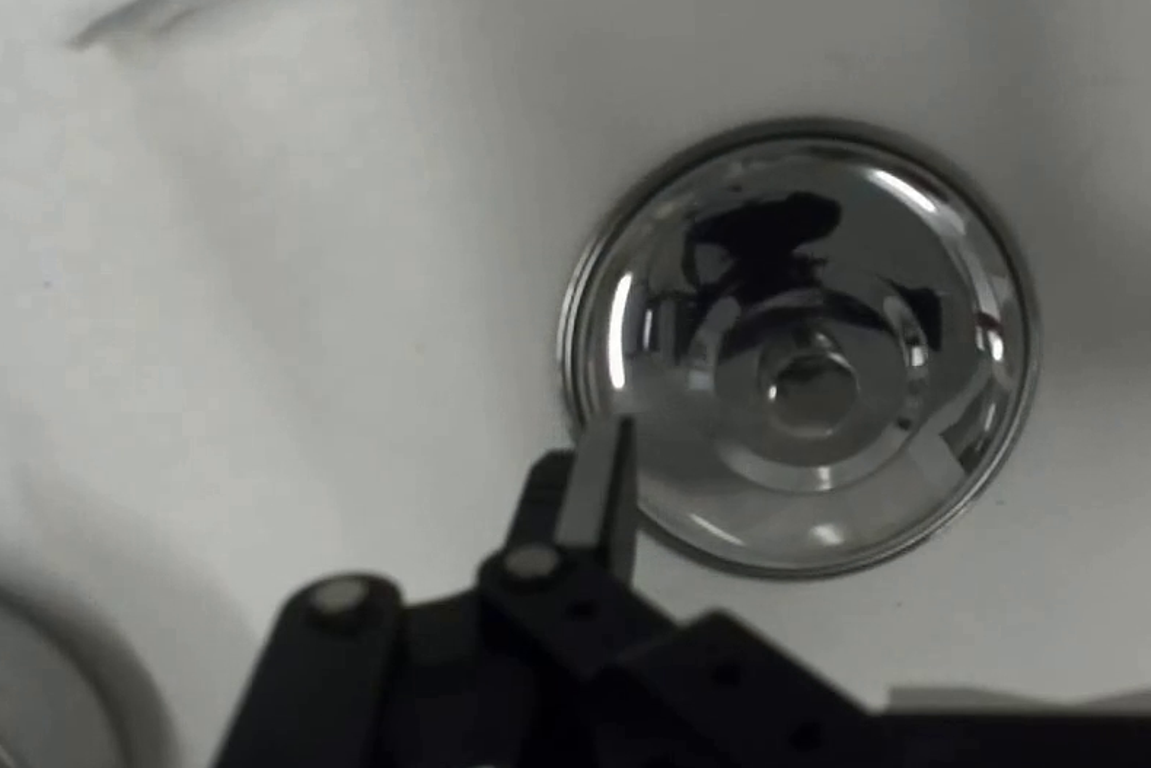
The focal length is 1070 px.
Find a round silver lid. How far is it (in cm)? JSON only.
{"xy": [799, 311], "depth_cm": 20.6}
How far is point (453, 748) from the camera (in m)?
0.115
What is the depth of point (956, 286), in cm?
20.8
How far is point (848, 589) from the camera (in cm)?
22.6
